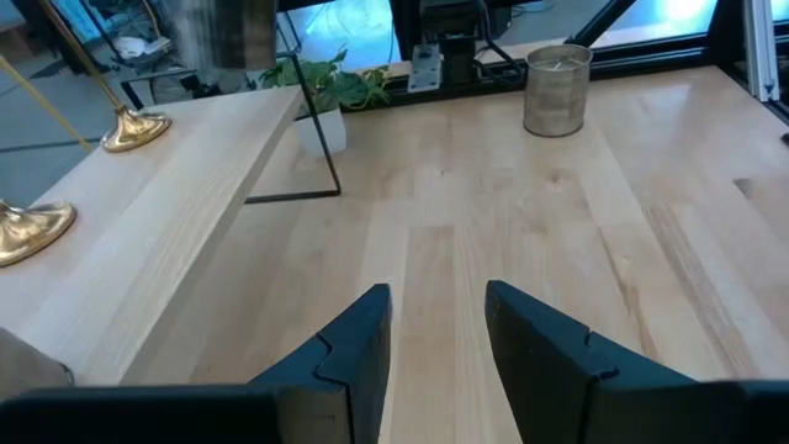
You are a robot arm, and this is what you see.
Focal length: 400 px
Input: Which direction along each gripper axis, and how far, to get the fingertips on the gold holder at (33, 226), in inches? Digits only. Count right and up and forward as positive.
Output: (-10.6, -1.6, 6.5)
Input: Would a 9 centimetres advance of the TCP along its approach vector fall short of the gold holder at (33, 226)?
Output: Yes
